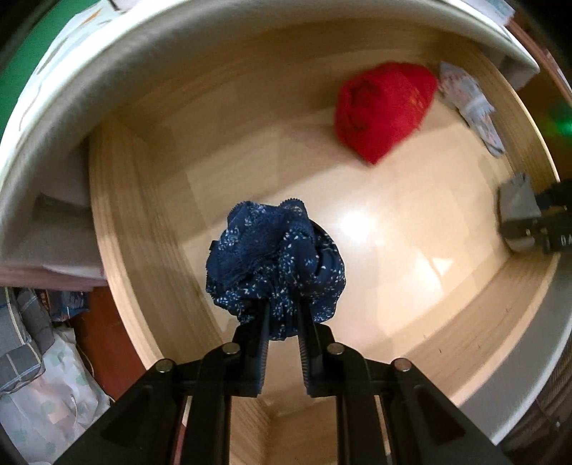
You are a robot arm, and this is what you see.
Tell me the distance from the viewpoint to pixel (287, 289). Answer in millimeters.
I'd say 106 mm.
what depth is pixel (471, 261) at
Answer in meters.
Around 0.154 m.
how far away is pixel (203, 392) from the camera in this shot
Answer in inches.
Roughly 1.9 in.
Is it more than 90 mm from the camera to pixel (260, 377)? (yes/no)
No.
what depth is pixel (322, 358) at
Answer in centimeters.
It's about 6.9 cm away.
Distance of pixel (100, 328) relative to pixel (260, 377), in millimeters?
roughly 682 mm
